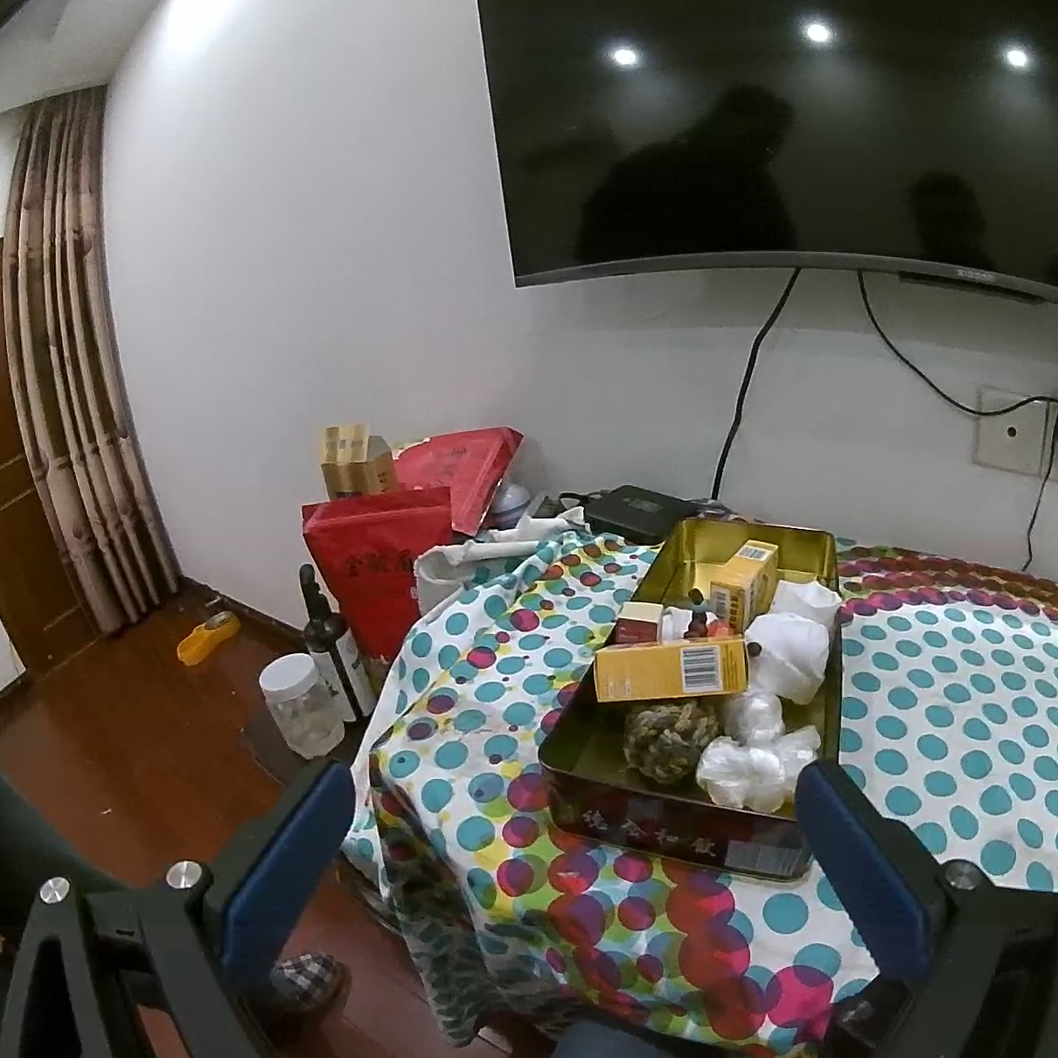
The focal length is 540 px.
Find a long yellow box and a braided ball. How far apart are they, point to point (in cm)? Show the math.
Long yellow box: pixel (668, 670), depth ≈ 29.4 cm
Braided ball: pixel (665, 734), depth ≈ 28.6 cm
Difference across the image ≈ 3.5 cm
Depth difference = 29.4 - 28.6 = 0.8 cm
Distance = sqrt(difference across the image^2 + depth difference^2) = sqrt(3.5^2 + 0.8^2) = 3.6 cm
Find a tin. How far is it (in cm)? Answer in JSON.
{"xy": [668, 836], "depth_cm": 25.4}
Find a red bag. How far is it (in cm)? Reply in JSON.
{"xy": [380, 564], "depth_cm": 54.8}
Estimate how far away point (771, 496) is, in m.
0.60
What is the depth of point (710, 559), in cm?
52.9
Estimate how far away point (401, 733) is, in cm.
37.1
